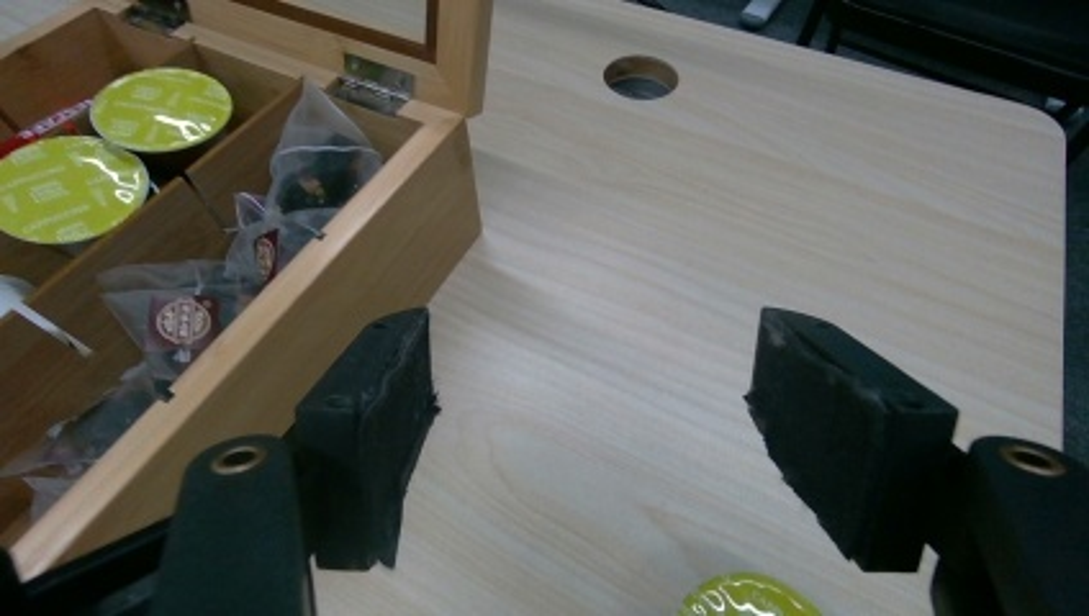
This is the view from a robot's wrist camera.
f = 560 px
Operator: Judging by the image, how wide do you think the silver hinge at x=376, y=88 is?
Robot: About 19 millimeters.
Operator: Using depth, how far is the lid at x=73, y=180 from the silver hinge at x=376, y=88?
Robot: About 125 millimeters.
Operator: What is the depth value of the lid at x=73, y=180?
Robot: About 221 millimeters.
